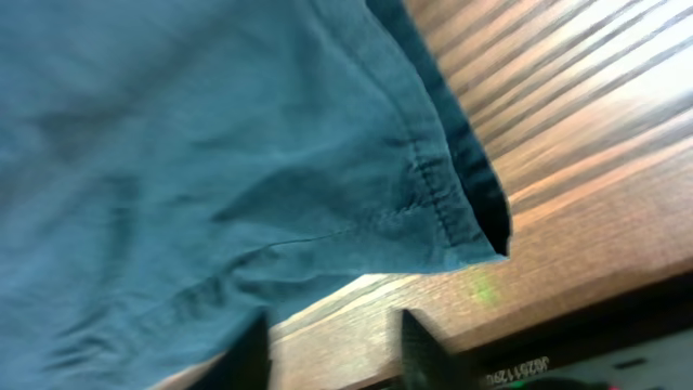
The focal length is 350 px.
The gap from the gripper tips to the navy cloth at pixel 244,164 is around 7.3 cm.
